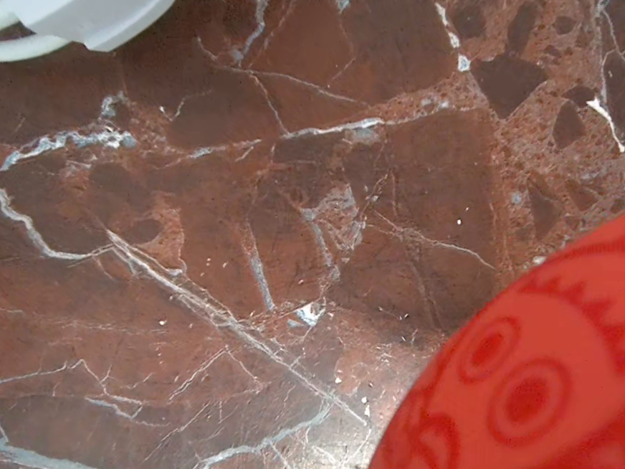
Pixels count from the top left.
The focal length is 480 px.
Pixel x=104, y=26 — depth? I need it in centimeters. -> 18.2 cm
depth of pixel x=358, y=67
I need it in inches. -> 8.3 in
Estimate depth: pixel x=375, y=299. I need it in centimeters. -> 21.8 cm
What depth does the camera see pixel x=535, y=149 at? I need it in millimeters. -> 212 mm
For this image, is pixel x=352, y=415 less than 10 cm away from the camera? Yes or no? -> no
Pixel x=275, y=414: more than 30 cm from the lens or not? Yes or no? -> no
